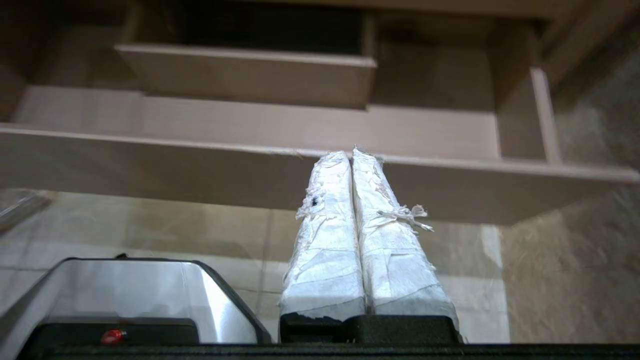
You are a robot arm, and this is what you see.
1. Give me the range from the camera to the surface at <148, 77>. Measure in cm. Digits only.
58.3
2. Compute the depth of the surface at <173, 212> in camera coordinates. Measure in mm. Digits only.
817
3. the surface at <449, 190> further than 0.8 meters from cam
No
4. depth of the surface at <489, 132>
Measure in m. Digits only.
0.597
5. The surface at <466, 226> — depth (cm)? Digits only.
79.2
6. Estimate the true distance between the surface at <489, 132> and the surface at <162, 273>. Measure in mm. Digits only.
636
